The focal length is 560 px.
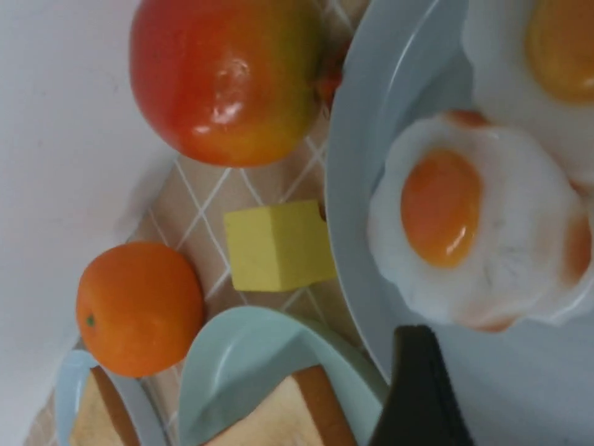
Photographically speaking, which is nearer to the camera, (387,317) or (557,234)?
(557,234)

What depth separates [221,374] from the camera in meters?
0.323

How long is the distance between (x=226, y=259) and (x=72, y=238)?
0.411 feet

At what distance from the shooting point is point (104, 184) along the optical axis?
34.4 centimetres

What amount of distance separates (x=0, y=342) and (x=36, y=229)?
0.152 m

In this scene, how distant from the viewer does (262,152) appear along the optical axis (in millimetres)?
223

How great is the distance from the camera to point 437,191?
0.176 meters

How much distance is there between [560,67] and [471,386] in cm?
11.3

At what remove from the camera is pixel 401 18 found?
0.195 meters

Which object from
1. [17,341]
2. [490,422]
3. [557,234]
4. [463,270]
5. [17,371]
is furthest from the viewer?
[17,371]

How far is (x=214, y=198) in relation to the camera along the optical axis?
316 mm

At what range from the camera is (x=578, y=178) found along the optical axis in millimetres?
153

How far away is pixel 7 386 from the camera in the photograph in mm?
525

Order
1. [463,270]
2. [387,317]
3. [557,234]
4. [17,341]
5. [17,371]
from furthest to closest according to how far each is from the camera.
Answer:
[17,371], [17,341], [387,317], [463,270], [557,234]

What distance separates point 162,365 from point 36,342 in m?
0.211

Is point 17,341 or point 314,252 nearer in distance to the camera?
point 314,252

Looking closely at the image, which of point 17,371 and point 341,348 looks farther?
point 17,371

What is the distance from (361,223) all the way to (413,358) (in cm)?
12.9

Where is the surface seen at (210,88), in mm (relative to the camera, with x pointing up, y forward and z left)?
(49, 205, 31)

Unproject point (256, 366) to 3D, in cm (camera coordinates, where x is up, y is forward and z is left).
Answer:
(-7.6, 29.9, 2.2)

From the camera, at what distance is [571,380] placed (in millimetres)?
175

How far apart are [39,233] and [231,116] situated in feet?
0.663

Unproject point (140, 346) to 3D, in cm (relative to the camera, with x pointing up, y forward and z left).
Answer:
(-6.8, 31.2, 8.6)
